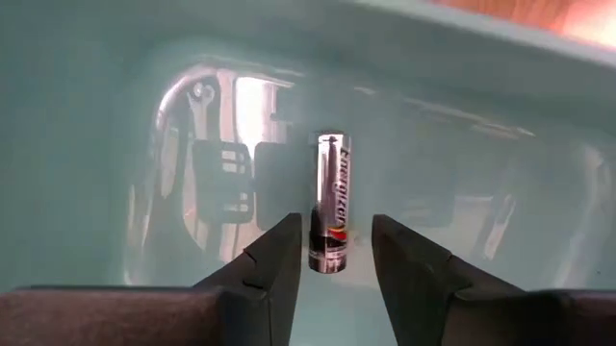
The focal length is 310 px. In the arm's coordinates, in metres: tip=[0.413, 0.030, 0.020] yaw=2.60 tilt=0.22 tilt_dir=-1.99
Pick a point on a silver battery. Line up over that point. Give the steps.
Silver battery: pixel (328, 201)
Going straight down, the gripper lands at: (339, 228)
Offset right in the image ≈ -0.004 m
Offset up in the image ≈ 0.009 m
Image right, in the arm's axes = (cos(yaw), sin(yaw)) = (cos(2.60), sin(2.60)) = (-0.857, 0.516)
Image up, in the arm's axes = (-sin(yaw), cos(yaw)) = (-0.516, -0.857)
Move = offset right * image right + offset up * image up = -0.004 * (-0.857, 0.516) + 0.009 * (-0.516, -0.857) = (-0.001, -0.010) m
New position = tip + move = (0.413, 0.030) + (-0.001, -0.010) = (0.412, 0.020) m
Distance to move = sqrt((-0.001)^2 + (-0.010)^2) = 0.010 m
Lined up to begin with (within 0.02 m)? 0.010 < 0.02, so yes
